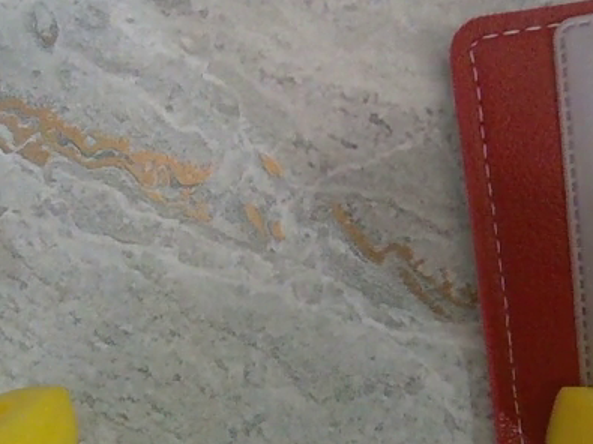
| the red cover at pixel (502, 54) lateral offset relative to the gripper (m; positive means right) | +0.03 |
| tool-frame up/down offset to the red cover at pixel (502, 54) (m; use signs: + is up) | +0.05 |
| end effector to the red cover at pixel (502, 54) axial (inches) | 1 |
